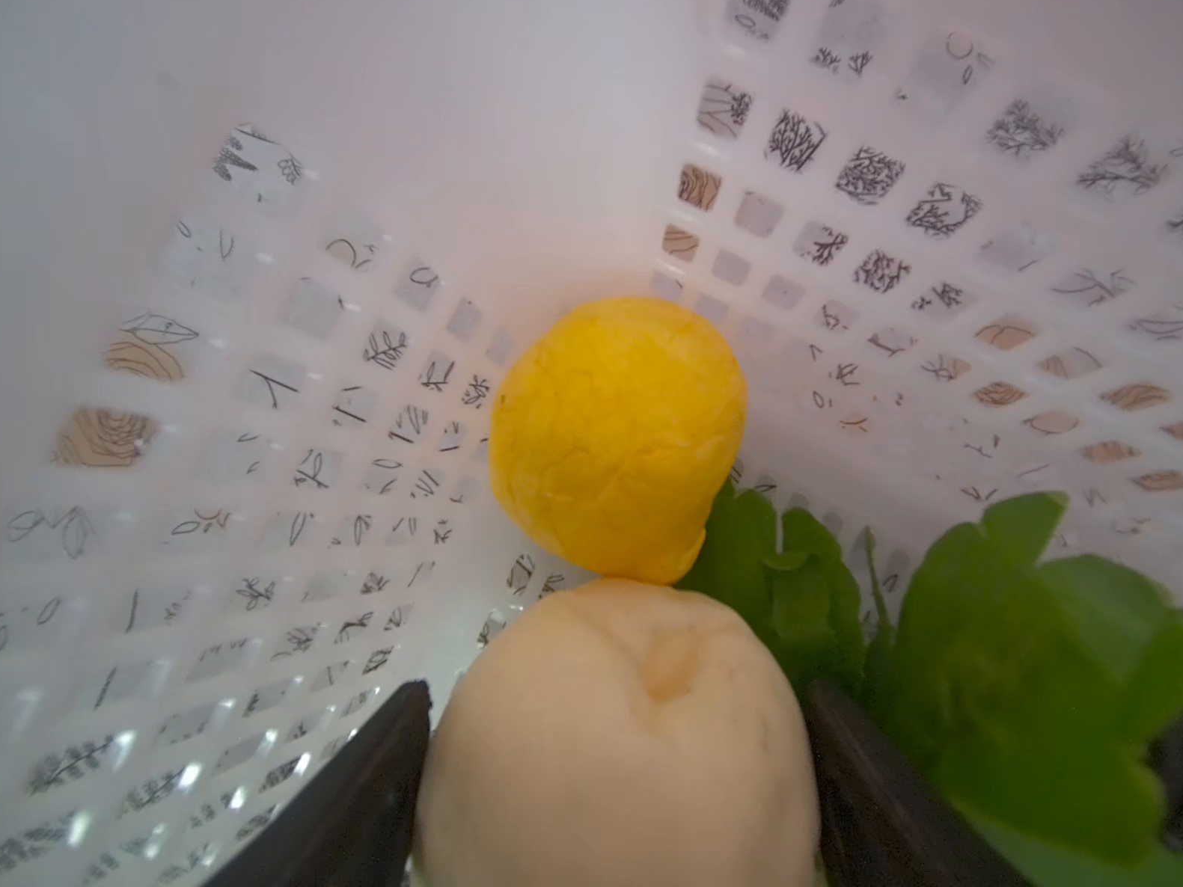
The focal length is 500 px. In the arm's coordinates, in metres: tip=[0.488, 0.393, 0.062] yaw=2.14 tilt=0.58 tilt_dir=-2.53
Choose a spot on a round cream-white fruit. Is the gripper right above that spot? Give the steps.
Round cream-white fruit: at (617, 763)
Spot straight below the gripper: (611, 713)
Error right in the image ≈ 0.001 m
Error up in the image ≈ 0.005 m (measured in the arm's xy plane; from this camera angle, the point appears below the landing spot)
Image right, in the arm's axes = (cos(yaw), sin(yaw)) = (cos(2.14), sin(2.14)) = (-0.539, 0.842)
Image up, in the arm's axes = (-sin(yaw), cos(yaw)) = (-0.842, -0.539)
Move = error right × image right + error up × image up = 0.001 × (-0.539, 0.842) + 0.005 × (-0.842, -0.539) = (-0.005, -0.002) m
Target = tip + move = (0.488, 0.393) + (-0.005, -0.002) = (0.483, 0.391) m
Distance to move = √((-0.005)² + (-0.002)²) = 0.005 m
Lined up (within 0.02 m)? 0.005 < 0.02, so yes
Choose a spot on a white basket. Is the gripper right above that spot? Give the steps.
White basket: at (986, 333)
Spot straight below the gripper: (611, 713)
Error right in the image ≈ 0.059 m
Error up in the image ≈ 0.062 m
Image right, in the arm's axes = (cos(yaw), sin(yaw)) = (cos(2.14), sin(2.14)) = (-0.539, 0.842)
Image up, in the arm's axes = (-sin(yaw), cos(yaw)) = (-0.842, -0.539)
Move = error right × image right + error up × image up = 0.059 × (-0.539, 0.842) + 0.062 × (-0.842, -0.539) = (-0.084, 0.016) m
Target = tip + move = (0.488, 0.393) + (-0.084, 0.016) = (0.404, 0.409) m
Distance to move = √((-0.084)² + 0.016²) = 0.086 m
Lined up (within 0.02 m)? 0.086 ≥ 0.02, so no
